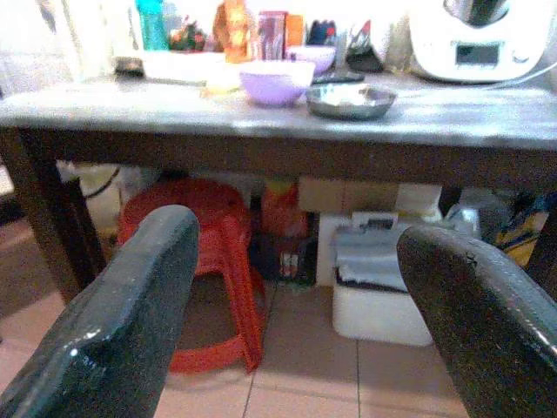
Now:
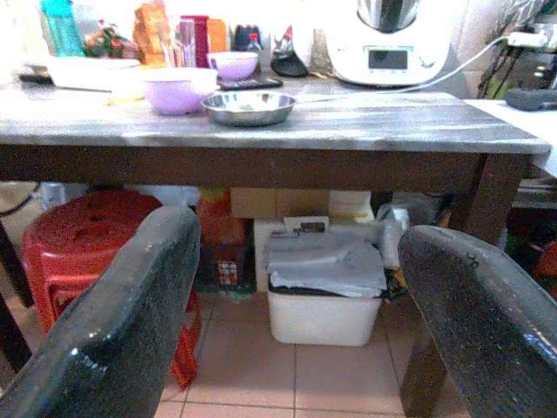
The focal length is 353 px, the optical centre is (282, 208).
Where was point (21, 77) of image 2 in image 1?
[117, 69]
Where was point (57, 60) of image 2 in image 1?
[149, 54]
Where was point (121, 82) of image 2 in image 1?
[215, 75]
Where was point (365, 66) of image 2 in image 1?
[452, 62]
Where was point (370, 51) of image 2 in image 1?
[458, 46]
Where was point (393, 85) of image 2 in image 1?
[481, 82]
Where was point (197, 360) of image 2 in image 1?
[262, 347]
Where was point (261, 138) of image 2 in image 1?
[366, 131]
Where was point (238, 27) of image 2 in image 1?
[315, 22]
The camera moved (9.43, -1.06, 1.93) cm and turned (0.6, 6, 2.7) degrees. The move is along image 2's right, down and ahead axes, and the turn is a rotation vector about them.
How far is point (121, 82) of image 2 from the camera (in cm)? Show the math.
Same point in image 1: (215, 75)
Lens distortion: small
Corrected for the turn = (215, 75) rotated by (-0.6, -6, -2.7) degrees = (170, 80)
Disparity in x = 170 - 121 = 49 px
Pixels from centre = 170 - 282 = -112 px
Depth = (focal length × move right - pixels from centre × move ahead) / disparity = (353 × 9.43 - (-112) × 1.93) / 49 = (3328.79 - (-216.16)) / 49 = 3544.95 / 49 = 72.3 cm
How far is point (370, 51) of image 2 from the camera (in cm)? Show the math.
Same point in image 1: (458, 46)
Lens distortion: small
Corrected for the turn = (458, 46) rotated by (-0.6, -6, -2.7) degrees = (406, 50)
Disparity in x = 406 - 370 = 36 px
Pixels from centre = 406 - 282 = 124 px
Depth = (focal length × move right - pixels from centre × move ahead) / disparity = (353 × 9.43 - 124 × 1.93) / 36 = (3328.79 - 239.32) / 36 = 3089.47 / 36 = 85.8 cm
